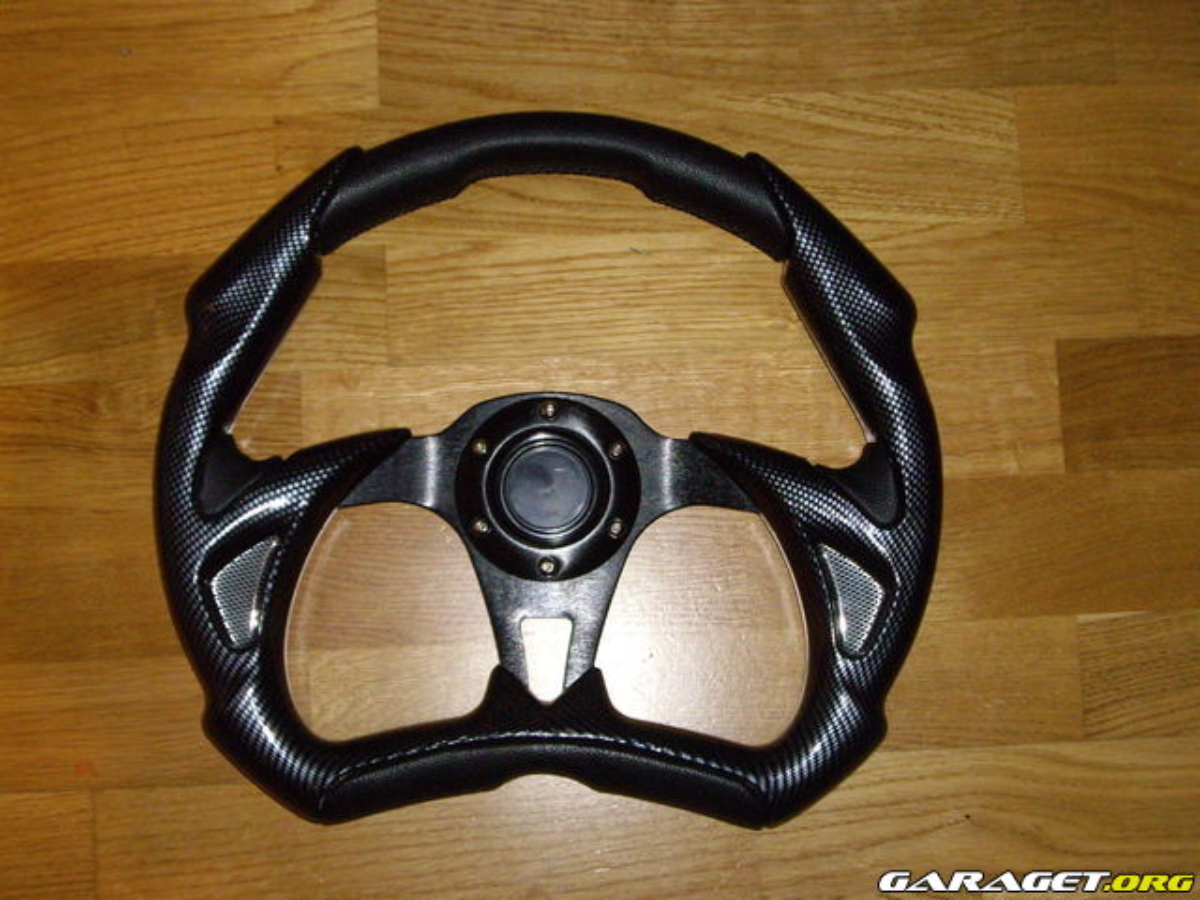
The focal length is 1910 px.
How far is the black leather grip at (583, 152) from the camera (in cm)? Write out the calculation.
Endpoints: (320, 222), (791, 230)
Physical size ~ 21.6 cm
Size in the image = sqrt((791 - 320)**2 + (230 - 222)**2) = 471 px
Distance from the camera = focal length * physical size / size in the image = 1910 * 21.6 / 471 = 87.6 cm
